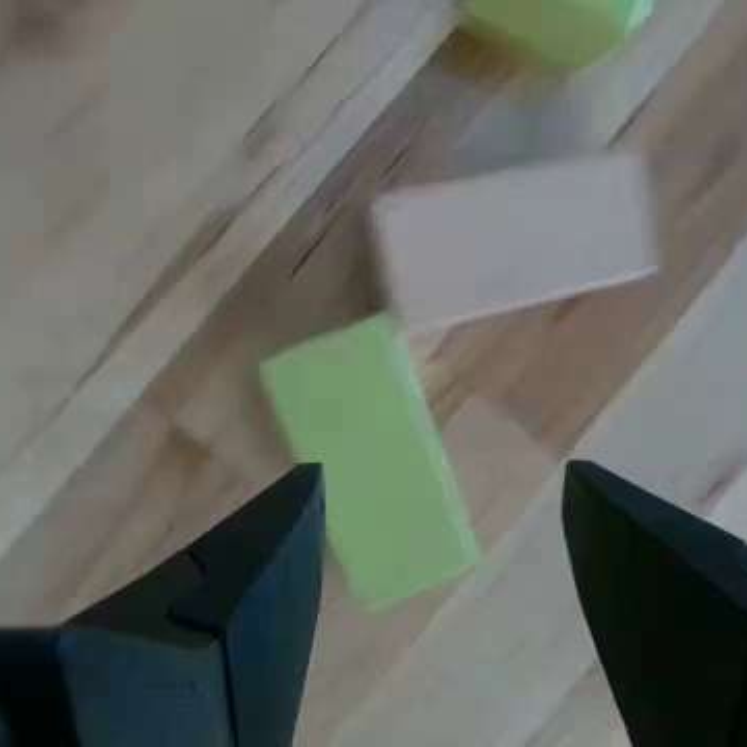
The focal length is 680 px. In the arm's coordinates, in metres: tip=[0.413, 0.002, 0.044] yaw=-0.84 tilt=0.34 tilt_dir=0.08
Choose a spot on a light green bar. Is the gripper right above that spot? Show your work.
Light green bar: at (366, 457)
Where the gripper would land: (389, 439)
Error right in the image ≈ -0.006 m
Error up in the image ≈ -0.004 m
Image right, in the arm's axes = (cos(yaw), sin(yaw)) = (cos(-0.84), sin(-0.84)) = (0.667, -0.745)
Image up, in the arm's axes = (-sin(yaw), cos(yaw)) = (0.745, 0.667)
Move = error right × image right + error up × image up = -0.006 × (0.667, -0.745) + (-0.004) × (0.745, 0.667) = (-0.007, 0.002) m
New position = tip + move = (0.413, 0.002) + (-0.007, 0.002) = (0.406, 0.004) m
Distance to move = √((-0.007)² + 0.002²) = 0.007 m
Lined up (within 0.02 m)? 0.007 < 0.02, so yes
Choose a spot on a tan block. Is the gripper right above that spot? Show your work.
Tan block: at (517, 237)
Where the gripper would land: (389, 439)
Error right in the image ≈ 0.029 m
Error up in the image ≈ 0.046 m
Image right, in the arm's axes = (cos(yaw), sin(yaw)) = (cos(-0.84), sin(-0.84)) = (0.667, -0.745)
Image up, in the arm's axes = (-sin(yaw), cos(yaw)) = (0.745, 0.667)
Move = error right × image right + error up × image up = 0.029 × (0.667, -0.745) + 0.046 × (0.745, 0.667) = (0.054, 0.009) m
New position = tip + move = (0.413, 0.002) + (0.054, 0.009) = (0.467, 0.011) m
Distance to move = √(0.054² + 0.009²) = 0.055 m
Lined up (within 0.02 m)? 0.055 ≥ 0.02, so no
